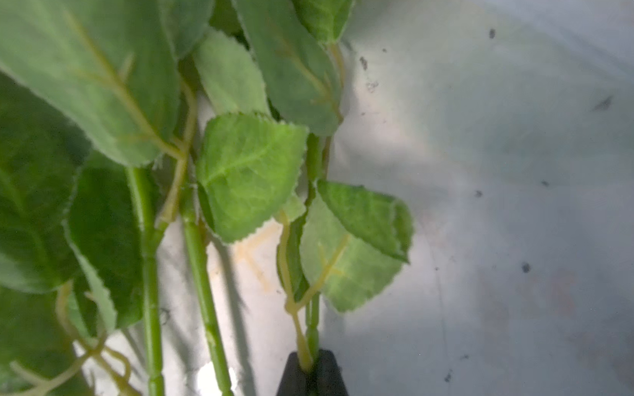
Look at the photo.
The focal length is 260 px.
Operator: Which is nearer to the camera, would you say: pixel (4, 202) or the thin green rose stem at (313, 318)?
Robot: pixel (4, 202)
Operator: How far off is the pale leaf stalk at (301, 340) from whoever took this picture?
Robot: approximately 8.8 centimeters
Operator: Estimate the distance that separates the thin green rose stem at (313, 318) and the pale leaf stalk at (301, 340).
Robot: approximately 0.8 centimeters
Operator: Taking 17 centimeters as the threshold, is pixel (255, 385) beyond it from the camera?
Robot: nope
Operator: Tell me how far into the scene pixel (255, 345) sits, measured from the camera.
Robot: approximately 9.4 centimeters
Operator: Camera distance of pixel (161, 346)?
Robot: approximately 8.3 centimeters
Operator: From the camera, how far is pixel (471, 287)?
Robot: approximately 9.8 centimeters
